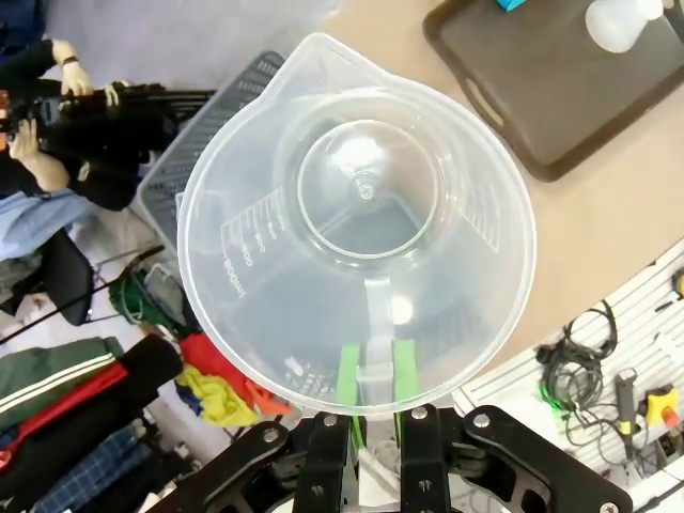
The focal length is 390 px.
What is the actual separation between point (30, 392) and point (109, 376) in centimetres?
33.3

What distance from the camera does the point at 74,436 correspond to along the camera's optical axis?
36.45 inches

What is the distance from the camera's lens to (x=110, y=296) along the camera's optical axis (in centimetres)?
173.9

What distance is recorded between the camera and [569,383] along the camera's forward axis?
2.286 ft

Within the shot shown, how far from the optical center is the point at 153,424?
7.484 feet

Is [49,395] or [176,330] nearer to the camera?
[49,395]

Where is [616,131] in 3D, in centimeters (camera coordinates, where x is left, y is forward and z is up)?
(-37.5, 42.1, 18.0)

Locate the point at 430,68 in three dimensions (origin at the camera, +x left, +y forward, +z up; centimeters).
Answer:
(-12.1, 49.1, 27.2)

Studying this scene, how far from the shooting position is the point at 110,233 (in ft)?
5.873

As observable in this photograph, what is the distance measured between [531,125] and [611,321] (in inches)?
17.88

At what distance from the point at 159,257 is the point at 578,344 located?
1732 millimetres

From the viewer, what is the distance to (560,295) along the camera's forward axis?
54.5 cm

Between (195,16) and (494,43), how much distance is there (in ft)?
4.990

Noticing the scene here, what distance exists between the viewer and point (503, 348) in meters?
0.593

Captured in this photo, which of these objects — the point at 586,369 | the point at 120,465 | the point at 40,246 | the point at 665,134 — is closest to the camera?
the point at 665,134

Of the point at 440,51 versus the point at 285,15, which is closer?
the point at 440,51

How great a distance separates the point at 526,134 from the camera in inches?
19.03
